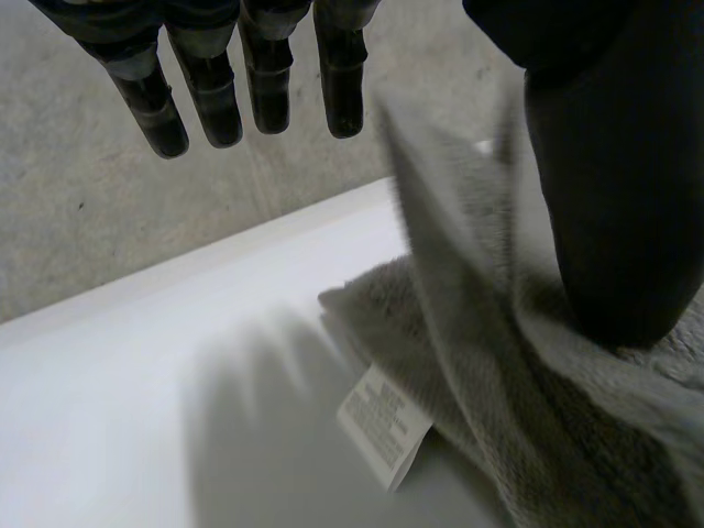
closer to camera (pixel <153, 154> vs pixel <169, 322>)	Pixel <169, 322>
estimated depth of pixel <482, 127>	73 centimetres
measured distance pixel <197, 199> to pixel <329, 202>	18 centimetres
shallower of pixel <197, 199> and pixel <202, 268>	Pixel <202, 268>
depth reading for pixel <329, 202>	61 centimetres
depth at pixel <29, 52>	47 centimetres
